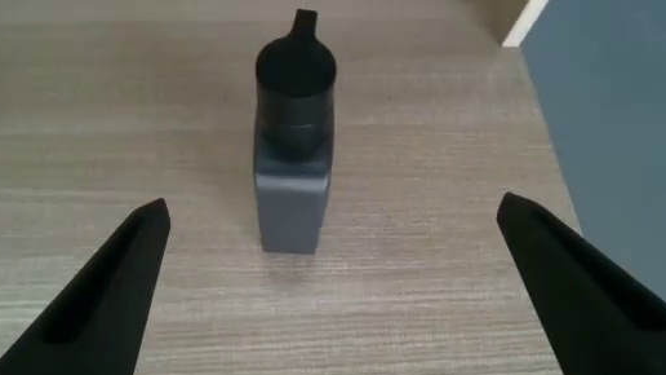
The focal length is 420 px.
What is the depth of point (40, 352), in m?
0.071
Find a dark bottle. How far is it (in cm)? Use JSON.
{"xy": [296, 60], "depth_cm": 15.9}
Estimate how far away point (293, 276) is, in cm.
26.0
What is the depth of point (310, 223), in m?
0.221
